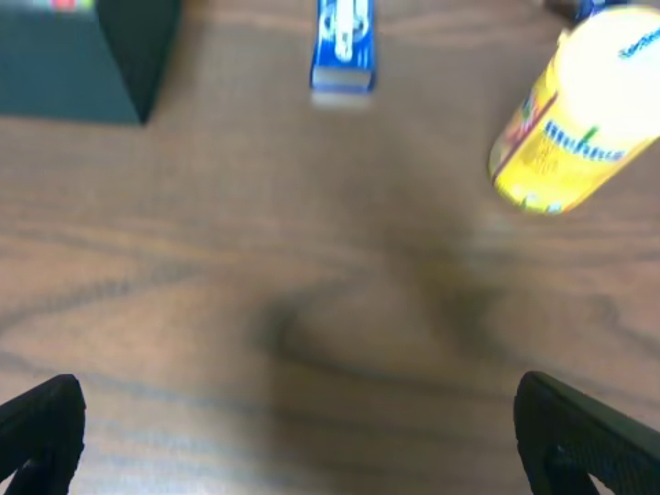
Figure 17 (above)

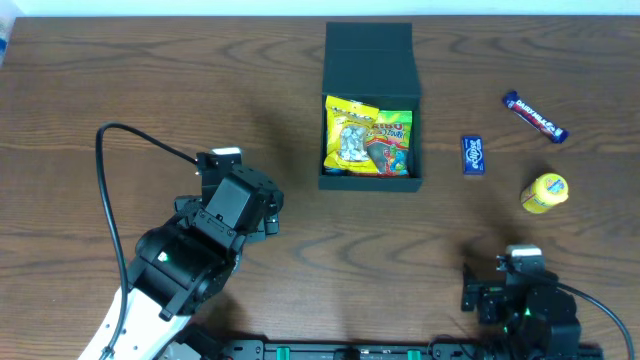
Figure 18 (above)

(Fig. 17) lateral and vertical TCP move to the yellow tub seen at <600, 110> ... Right by 12.5 cm; up by 4.6 cm.
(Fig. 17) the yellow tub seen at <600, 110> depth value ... 18.1 cm.
